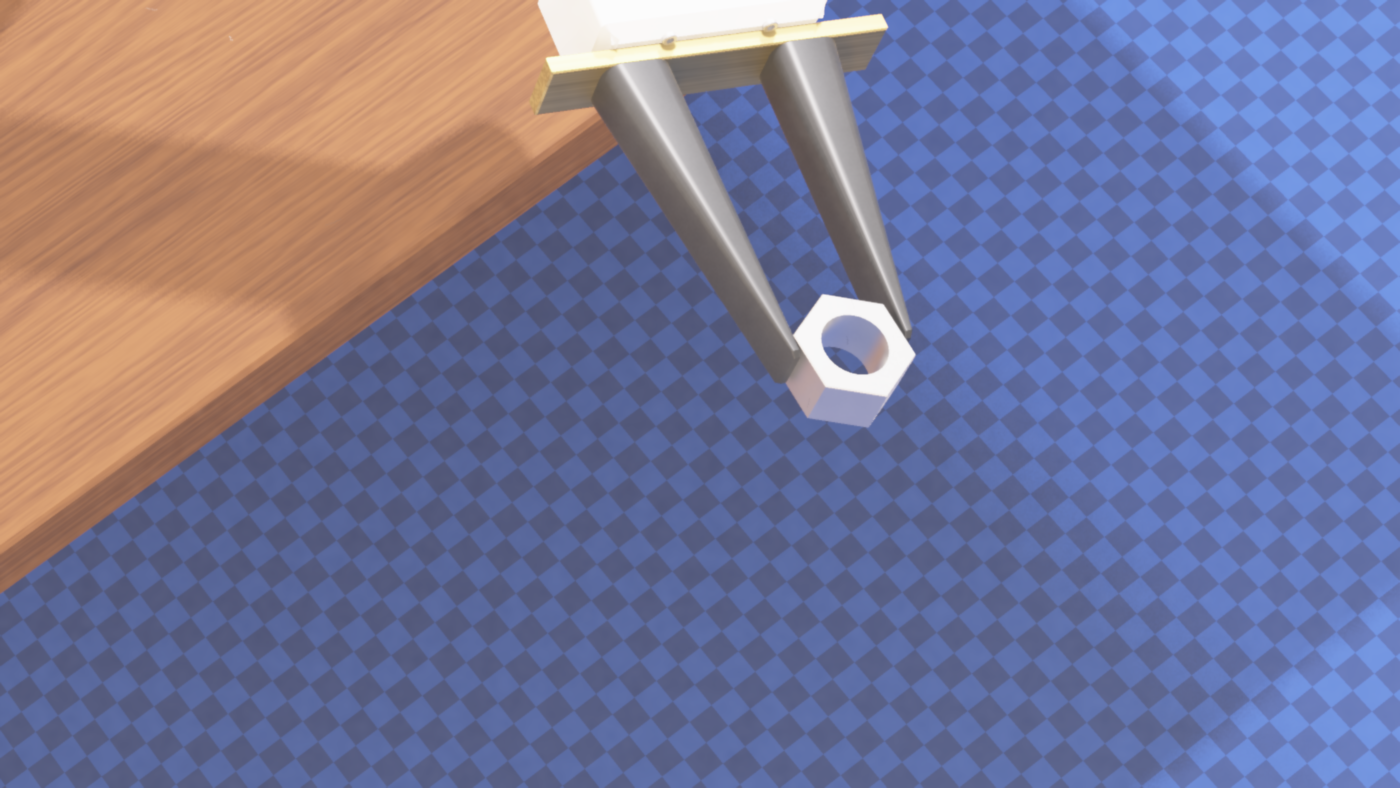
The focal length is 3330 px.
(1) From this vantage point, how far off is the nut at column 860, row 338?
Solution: The camera sees the nut at column 860, row 338 at a depth of 96.7 centimetres.
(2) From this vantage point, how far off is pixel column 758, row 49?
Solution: The camera sees pixel column 758, row 49 at a depth of 100.4 centimetres.
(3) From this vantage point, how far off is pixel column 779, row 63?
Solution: The camera sees pixel column 779, row 63 at a depth of 100.6 centimetres.
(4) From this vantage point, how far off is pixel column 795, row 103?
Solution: The camera sees pixel column 795, row 103 at a depth of 100.0 centimetres.
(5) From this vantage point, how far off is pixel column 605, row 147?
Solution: The camera sees pixel column 605, row 147 at a depth of 125.0 centimetres.
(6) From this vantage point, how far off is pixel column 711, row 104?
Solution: The camera sees pixel column 711, row 104 at a depth of 195.0 centimetres.
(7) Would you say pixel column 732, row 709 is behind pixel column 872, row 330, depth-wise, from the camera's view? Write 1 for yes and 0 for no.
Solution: 1
